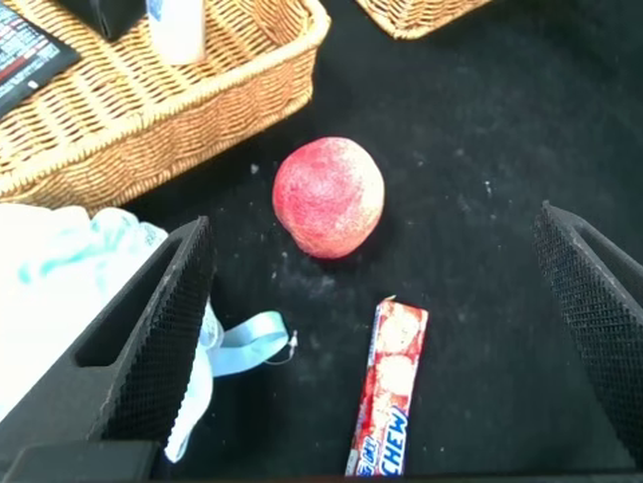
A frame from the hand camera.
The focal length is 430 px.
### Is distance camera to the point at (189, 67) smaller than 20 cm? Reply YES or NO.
NO.

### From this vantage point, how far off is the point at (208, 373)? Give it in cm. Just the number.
18.3

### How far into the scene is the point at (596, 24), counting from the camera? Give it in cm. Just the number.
43.1

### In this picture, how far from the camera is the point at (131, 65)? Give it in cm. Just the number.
31.2

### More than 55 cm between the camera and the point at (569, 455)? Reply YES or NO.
NO.

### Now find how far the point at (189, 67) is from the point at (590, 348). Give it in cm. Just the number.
31.5

